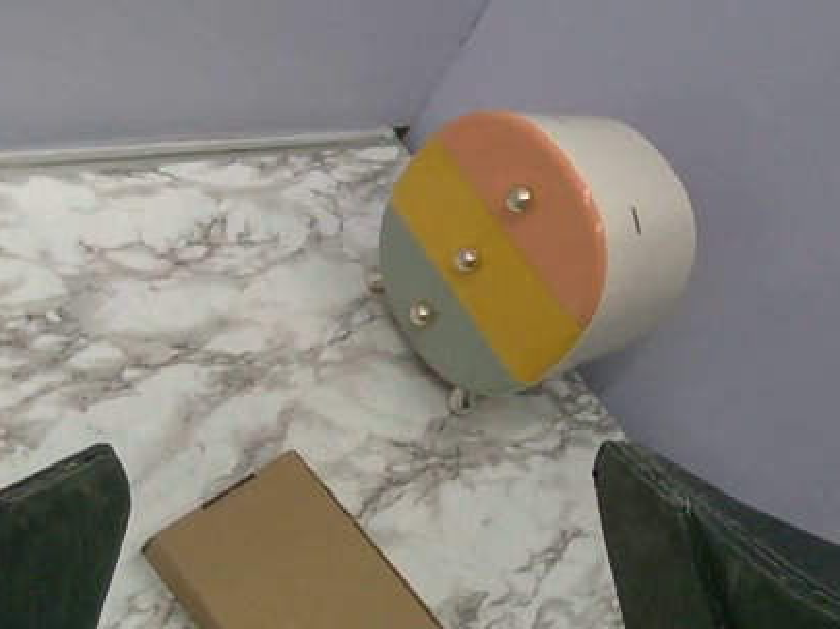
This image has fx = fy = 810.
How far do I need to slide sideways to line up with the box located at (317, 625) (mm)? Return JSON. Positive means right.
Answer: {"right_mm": -47}
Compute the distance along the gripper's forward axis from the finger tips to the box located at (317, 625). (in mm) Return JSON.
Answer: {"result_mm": 130}
